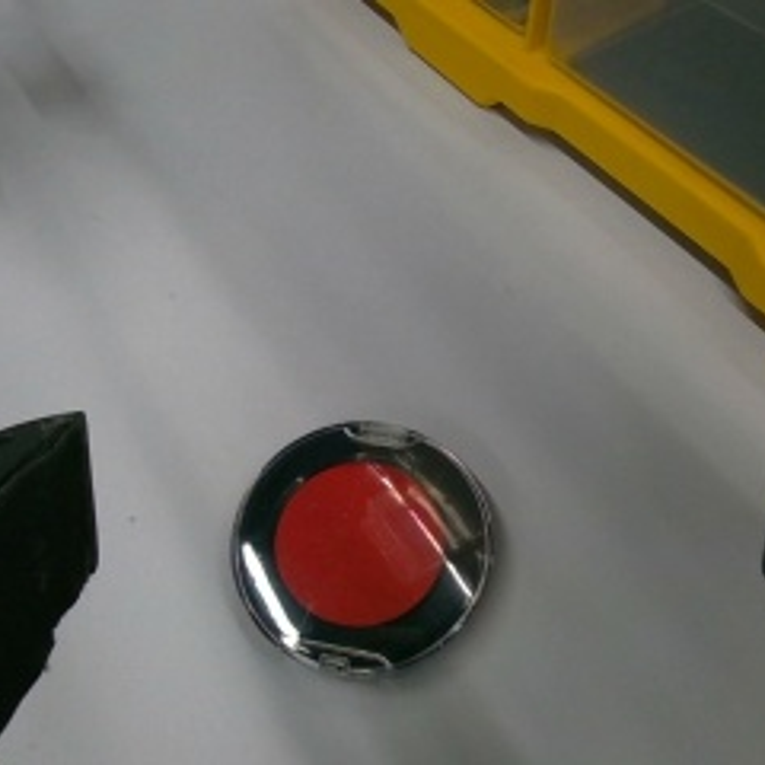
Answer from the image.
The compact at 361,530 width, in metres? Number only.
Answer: 0.059
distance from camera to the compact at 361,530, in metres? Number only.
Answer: 0.168
